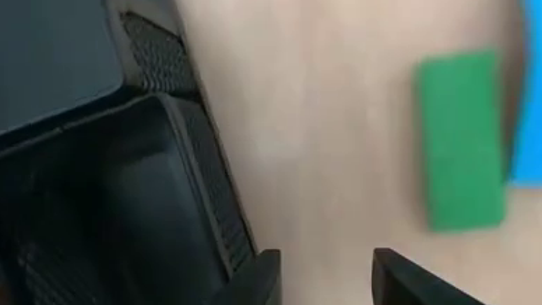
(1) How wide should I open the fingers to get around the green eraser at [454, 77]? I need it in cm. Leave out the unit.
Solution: 2.0
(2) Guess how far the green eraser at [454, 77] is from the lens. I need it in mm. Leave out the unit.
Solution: 118
